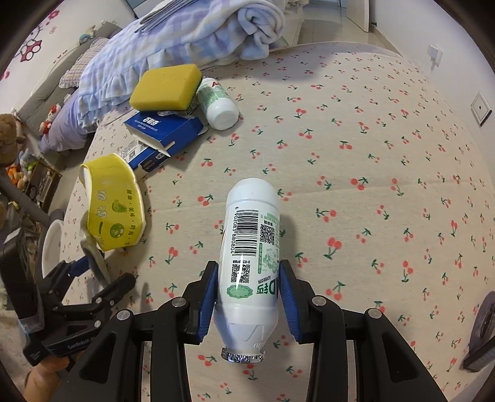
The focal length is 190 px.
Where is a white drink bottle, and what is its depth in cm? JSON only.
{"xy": [250, 247], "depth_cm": 10.6}
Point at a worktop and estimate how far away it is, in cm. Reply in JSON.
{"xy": [371, 154], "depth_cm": 15.9}
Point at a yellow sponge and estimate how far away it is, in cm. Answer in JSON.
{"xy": [165, 88], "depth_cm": 17.0}
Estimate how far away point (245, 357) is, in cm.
8.1
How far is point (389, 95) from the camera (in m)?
0.175
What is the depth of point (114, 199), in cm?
16.2
